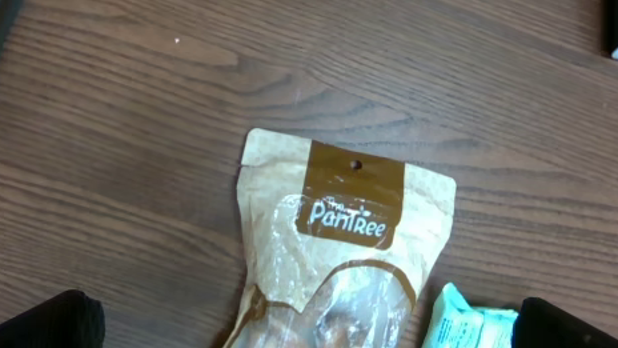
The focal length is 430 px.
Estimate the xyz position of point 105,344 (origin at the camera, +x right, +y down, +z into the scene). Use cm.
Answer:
(-13.8, 11.5, 29.2)

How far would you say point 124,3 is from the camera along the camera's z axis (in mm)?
295

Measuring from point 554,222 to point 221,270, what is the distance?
25.1cm

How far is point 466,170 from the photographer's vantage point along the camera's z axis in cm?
32.2

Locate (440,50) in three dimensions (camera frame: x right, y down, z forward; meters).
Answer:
(0.098, -0.092, 0.321)

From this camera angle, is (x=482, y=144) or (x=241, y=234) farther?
(x=482, y=144)

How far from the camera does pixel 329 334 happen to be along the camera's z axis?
280 mm

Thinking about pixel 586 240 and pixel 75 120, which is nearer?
pixel 75 120

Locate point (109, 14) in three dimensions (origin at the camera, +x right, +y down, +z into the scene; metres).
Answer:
(-0.138, -0.111, 0.293)

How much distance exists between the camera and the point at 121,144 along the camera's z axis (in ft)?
0.964

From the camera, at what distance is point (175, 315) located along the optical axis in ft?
0.975

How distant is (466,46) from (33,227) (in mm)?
333

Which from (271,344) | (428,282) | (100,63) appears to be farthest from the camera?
(428,282)

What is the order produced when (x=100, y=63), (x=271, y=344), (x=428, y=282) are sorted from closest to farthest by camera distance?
(x=271, y=344), (x=100, y=63), (x=428, y=282)

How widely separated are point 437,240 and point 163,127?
207 mm

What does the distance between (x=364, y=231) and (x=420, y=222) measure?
4.2cm

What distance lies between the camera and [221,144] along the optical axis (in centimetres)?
30.2

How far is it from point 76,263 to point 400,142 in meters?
0.240

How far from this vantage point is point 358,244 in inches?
11.31

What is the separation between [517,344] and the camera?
0.316ft

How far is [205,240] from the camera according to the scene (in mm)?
300

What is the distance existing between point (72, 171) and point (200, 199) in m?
0.088

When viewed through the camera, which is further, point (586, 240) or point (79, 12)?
point (586, 240)
